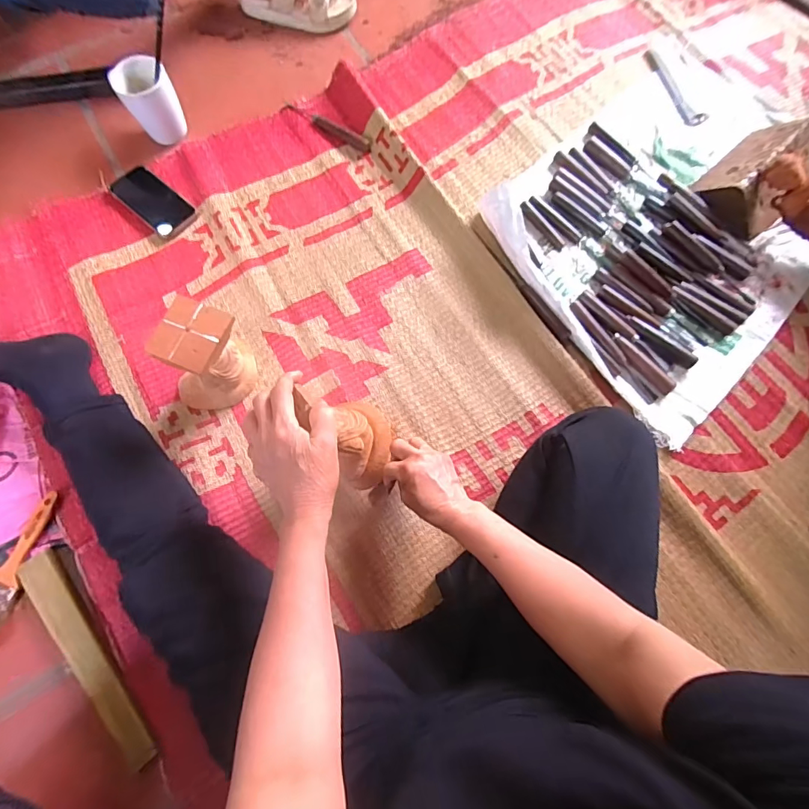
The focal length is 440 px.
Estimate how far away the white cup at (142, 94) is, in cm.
73.3
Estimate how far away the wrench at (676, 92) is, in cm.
80.5
